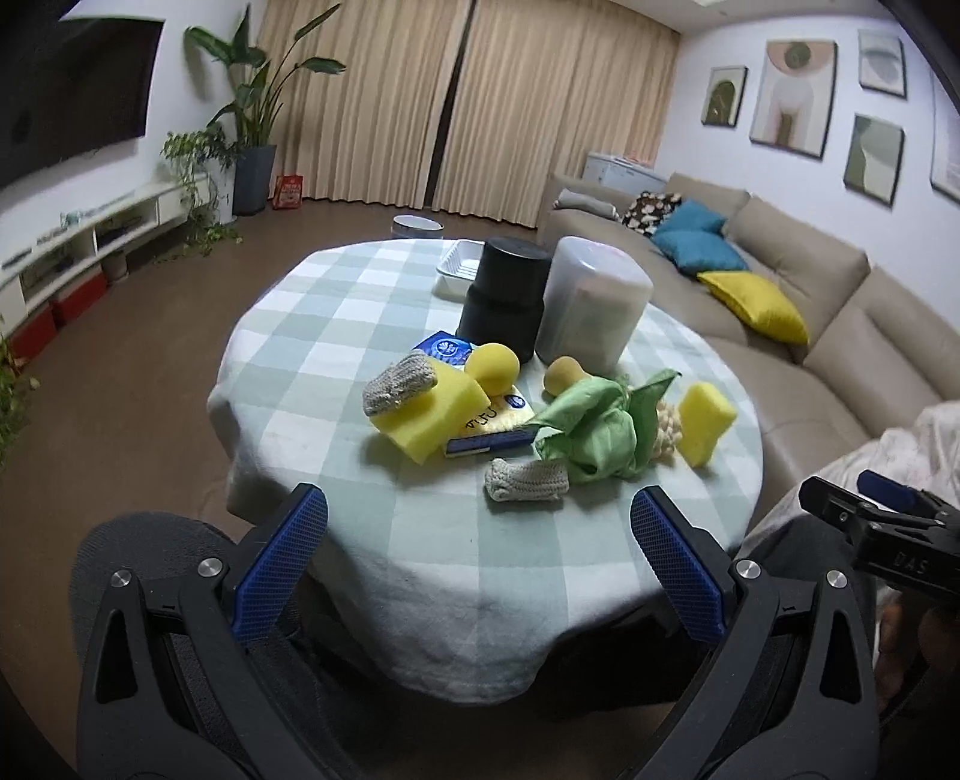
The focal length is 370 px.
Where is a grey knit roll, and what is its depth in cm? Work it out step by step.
Pixel: (399, 384)
Endpoints: (363, 403), (432, 364)
Size in pixels = √((432 - 363)² + (403 - 364)²) = 79 px
Actual size ≈ 5.2 cm
Depth = focal length × actual size / size in pixels = 370 × 5.2 / 79 = 24.4 cm
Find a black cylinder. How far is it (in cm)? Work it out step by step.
Pixel: (507, 297)
Endpoints: (469, 287), (543, 307)
Size in pixels = √((543 - 469)² + (307 - 287)²) = 77 px
Actual size ≈ 7.6 cm
Depth = focal length × actual size / size in pixels = 370 × 7.6 / 77 = 36.5 cm
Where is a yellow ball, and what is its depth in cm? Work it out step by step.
Pixel: (494, 368)
Endpoints: (475, 348), (512, 386)
Size in pixels = √((512 - 475)² + (386 - 348)²) = 53 px
Actual size ≈ 3.9 cm
Depth = focal length × actual size / size in pixels = 370 × 3.9 / 53 = 27.2 cm
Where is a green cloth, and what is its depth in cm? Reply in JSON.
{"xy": [591, 429], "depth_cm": 24.8}
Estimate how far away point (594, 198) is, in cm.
208.7
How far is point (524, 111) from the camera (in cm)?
237.4
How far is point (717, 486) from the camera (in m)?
0.289
